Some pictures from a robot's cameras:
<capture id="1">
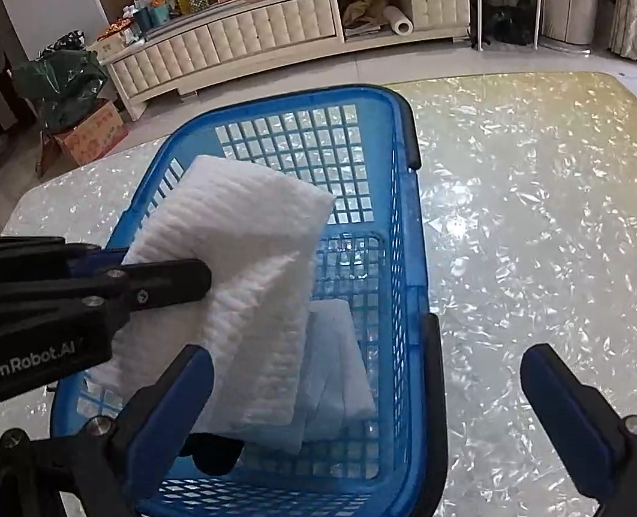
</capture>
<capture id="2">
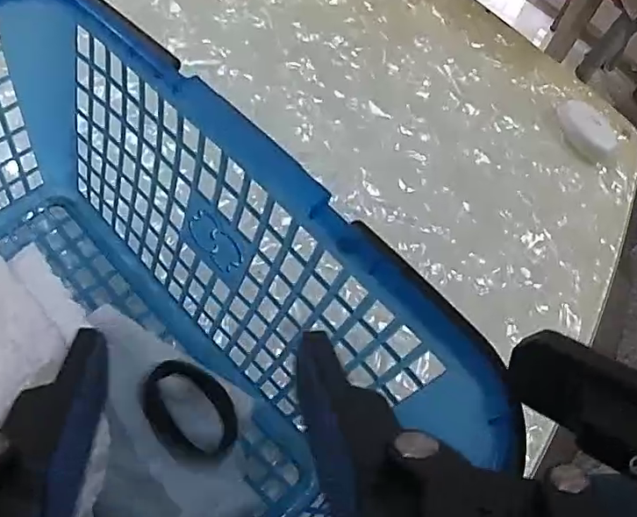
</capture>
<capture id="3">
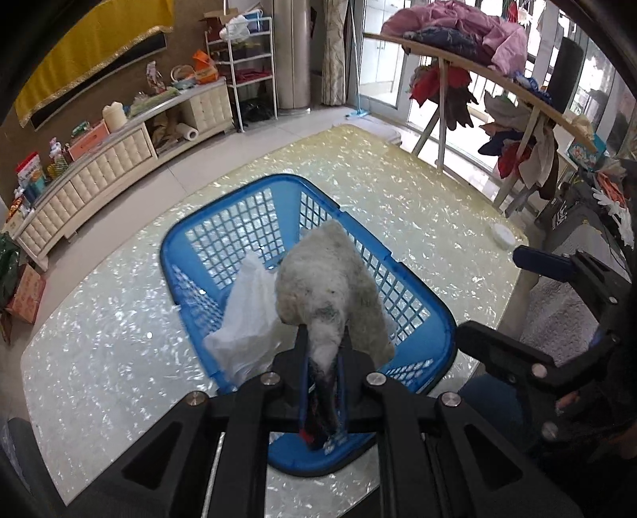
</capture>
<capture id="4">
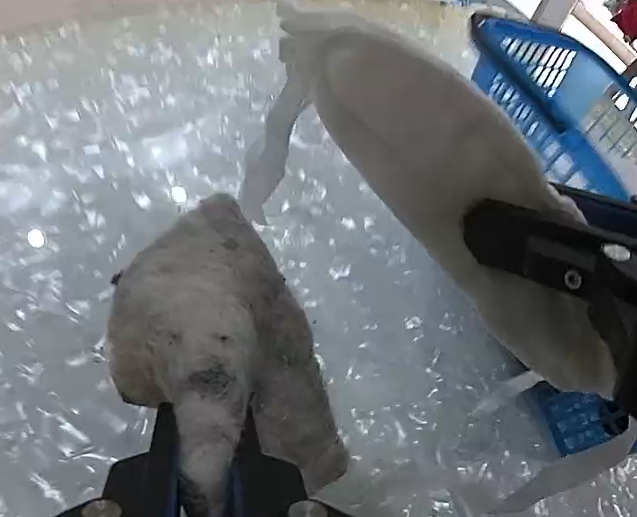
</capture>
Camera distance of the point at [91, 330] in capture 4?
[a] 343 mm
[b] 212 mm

b

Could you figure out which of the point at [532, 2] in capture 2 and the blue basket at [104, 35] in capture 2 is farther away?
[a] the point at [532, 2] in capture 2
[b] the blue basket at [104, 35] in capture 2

a

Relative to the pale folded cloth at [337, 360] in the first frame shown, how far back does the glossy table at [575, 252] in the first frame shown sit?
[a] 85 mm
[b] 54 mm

b

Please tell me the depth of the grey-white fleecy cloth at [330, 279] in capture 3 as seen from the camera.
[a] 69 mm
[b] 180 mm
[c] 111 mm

c

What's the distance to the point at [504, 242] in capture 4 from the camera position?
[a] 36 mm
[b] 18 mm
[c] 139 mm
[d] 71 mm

c

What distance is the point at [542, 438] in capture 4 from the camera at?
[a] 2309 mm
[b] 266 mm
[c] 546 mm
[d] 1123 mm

b

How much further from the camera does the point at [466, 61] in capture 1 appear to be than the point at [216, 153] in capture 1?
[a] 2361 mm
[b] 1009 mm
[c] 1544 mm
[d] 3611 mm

b

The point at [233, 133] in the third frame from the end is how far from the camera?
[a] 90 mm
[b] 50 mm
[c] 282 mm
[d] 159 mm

d

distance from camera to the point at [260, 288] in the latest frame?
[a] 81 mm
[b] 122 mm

b

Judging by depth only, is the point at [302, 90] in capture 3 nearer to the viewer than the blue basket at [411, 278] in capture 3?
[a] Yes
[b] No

b

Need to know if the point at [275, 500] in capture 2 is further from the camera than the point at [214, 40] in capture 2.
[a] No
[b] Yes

a

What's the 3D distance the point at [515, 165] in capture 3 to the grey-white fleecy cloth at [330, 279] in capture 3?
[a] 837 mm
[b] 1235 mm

a

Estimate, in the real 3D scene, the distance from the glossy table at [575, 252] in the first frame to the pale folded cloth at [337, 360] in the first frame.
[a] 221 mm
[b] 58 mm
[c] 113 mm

a

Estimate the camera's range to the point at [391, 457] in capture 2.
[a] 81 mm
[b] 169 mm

a

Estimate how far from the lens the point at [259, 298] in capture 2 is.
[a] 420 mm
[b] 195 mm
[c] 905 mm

b

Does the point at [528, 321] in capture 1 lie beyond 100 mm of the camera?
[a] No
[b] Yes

b

